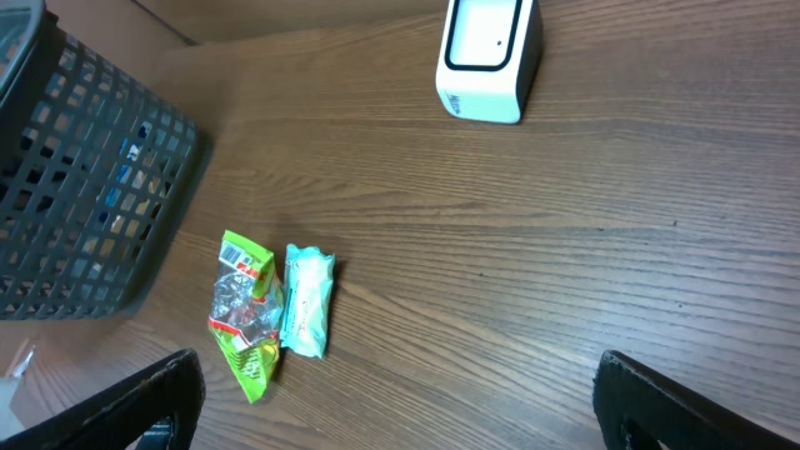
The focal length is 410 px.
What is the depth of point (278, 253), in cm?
55.1
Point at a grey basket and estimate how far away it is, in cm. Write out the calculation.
Location: (98, 154)
Opposite edges: (99, 56), (99, 316)
Apparent span = 316 - 56 = 260 px
Real span ≈ 37.5 cm
Distance from the camera = focal length * real span / apparent span = 410 * 37.5 / 260 = 59.1 cm
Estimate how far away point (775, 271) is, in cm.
29.6
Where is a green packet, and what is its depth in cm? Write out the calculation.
Location: (245, 313)
Opposite edges: (238, 383), (253, 242)
Apparent span = sqrt((253 - 238)^2 + (383 - 242)^2) = 142 px
Real span ≈ 17.1 cm
Distance from the camera = focal length * real span / apparent span = 410 * 17.1 / 142 = 49.4 cm
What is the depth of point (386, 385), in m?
0.417
